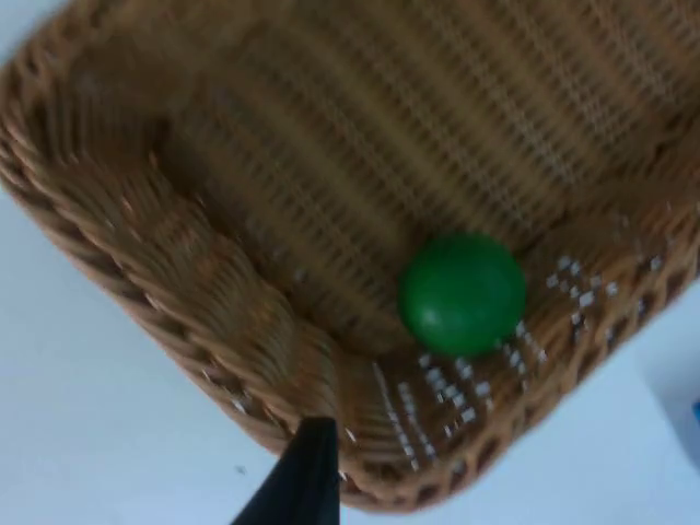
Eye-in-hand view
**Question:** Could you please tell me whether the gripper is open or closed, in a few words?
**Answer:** Can't tell from this view

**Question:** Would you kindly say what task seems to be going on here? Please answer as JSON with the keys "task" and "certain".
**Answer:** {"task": "possibly picking up the green round object from the basket or placing it there", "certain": false}

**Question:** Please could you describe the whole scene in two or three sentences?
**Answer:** A brown woven basket sits on a pale surface, with a smooth, green, round object resting inside it near one corner. A dark shape, probably part of the gripper, pokes in at the bottom edge, and a bit of something blue shows at the right edge. The picture is somewhat blurry.

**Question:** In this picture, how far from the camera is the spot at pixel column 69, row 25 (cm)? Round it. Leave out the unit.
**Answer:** 19

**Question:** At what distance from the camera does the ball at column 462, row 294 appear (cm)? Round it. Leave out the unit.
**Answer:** 22

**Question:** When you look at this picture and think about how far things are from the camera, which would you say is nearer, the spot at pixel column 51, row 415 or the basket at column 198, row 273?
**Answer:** basket at column 198, row 273

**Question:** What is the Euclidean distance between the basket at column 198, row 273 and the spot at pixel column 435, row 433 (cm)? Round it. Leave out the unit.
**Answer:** 10

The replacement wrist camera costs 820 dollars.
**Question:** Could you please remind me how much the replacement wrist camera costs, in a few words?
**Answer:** 820 dollars

